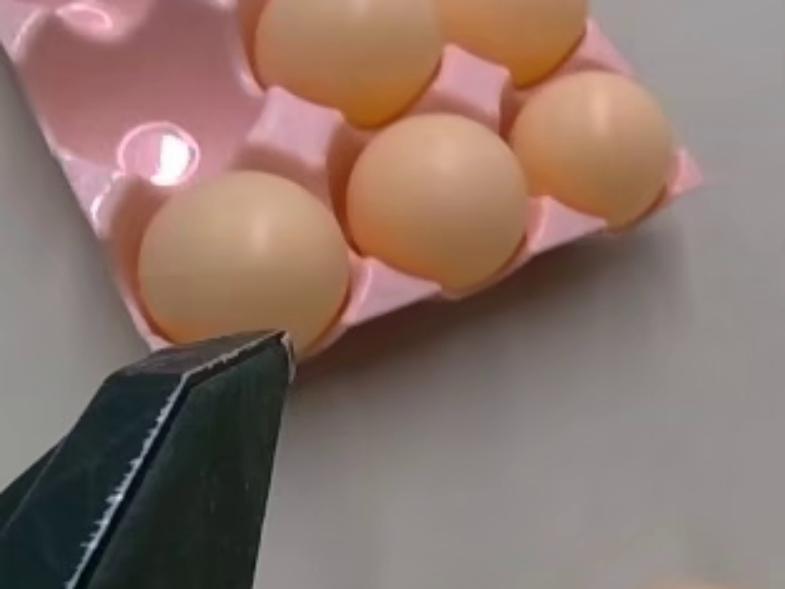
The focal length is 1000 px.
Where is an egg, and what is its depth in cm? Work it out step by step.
Pixel: (437, 209)
Edges: (354, 165), (525, 228)
Apparent span = √((525 - 354)² + (228 - 165)²) = 182 px
True span ≈ 3.9 cm
Distance = focal length · true span / apparent span = 1000 · 3.9 / 182 = 21.4 cm
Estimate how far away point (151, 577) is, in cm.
6.4
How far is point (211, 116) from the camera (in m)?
0.23
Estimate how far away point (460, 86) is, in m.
0.23
